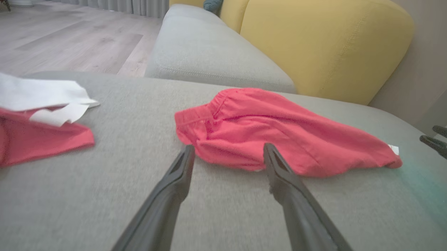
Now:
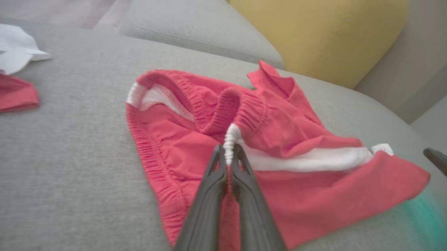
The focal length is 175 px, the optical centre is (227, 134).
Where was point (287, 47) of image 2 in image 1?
[296, 70]
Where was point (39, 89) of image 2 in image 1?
[93, 131]
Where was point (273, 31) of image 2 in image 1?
[282, 56]
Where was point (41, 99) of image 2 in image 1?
[95, 139]
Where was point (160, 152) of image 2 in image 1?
hidden
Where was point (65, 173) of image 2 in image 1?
[117, 197]
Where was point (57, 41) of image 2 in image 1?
[102, 90]
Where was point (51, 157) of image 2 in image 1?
[106, 185]
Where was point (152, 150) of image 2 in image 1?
moved
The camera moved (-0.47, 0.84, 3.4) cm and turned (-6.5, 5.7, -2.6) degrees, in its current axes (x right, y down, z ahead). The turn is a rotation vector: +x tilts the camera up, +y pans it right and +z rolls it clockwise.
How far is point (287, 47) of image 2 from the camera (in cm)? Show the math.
Match in image 1: (296, 70)
Lens distortion: small
Corrected for the turn = (296, 70) rotated by (6.5, -5.7, 2.6) degrees = (283, 52)
Shift in y = 52 - 47 = 5 px, too small to triangulate
Depth by eye ≈ 70.9 cm
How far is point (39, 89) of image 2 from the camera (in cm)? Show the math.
Match in image 1: (93, 131)
Lens distortion: too large to triangulate
Depth by eye ≈ 15.5 cm
